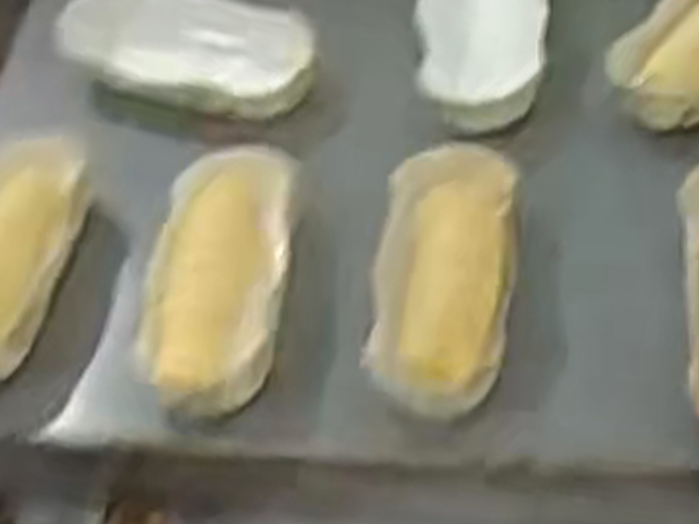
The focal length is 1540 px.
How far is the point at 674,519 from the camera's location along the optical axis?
63.4 cm

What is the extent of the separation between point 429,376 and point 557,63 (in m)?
0.264

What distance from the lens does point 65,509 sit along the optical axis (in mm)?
696

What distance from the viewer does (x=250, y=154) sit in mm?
779

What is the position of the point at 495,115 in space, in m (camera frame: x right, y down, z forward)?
(0.075, -0.075, 0.786)

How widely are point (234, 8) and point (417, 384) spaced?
0.277 m

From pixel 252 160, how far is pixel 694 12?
23.7 centimetres

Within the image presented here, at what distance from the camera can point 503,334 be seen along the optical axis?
0.679m

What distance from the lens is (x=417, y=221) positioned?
71.8 centimetres

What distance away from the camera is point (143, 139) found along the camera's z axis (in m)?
0.827

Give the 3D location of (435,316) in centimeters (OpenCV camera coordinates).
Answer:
(3.8, 2.4, 68.0)

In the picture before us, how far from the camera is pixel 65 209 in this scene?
0.771 metres

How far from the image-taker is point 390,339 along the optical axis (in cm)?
67.2

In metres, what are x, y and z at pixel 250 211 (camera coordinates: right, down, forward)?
(-0.048, -0.025, 0.753)

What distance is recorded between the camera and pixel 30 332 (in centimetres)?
71.7
